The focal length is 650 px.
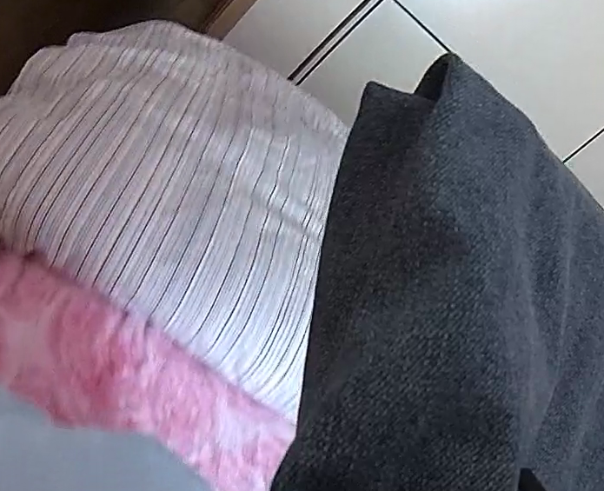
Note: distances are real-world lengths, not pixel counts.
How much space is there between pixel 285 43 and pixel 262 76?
914 millimetres

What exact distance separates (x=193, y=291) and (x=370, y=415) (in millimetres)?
544

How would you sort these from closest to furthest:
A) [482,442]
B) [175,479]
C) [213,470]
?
[482,442] → [175,479] → [213,470]

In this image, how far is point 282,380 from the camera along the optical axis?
0.671 m

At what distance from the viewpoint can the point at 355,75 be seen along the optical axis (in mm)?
1901

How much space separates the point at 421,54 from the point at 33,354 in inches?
61.32

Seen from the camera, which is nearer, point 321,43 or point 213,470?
point 213,470

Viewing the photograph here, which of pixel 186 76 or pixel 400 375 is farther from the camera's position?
pixel 186 76

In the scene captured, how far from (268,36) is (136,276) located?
1.392 meters

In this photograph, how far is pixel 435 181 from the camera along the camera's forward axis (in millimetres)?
124

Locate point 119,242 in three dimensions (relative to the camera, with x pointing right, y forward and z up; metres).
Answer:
(-0.183, 0.638, 0.006)

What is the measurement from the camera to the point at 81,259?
24.81 inches

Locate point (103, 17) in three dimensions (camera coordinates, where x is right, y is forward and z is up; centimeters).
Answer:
(-65.2, 195.1, 73.1)

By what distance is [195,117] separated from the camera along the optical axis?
2.602 feet

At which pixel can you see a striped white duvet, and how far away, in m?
(160, 184), 0.686 m

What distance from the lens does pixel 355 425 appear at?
105 mm

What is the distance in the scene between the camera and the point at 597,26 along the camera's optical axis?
1.722 meters

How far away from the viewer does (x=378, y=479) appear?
0.100m
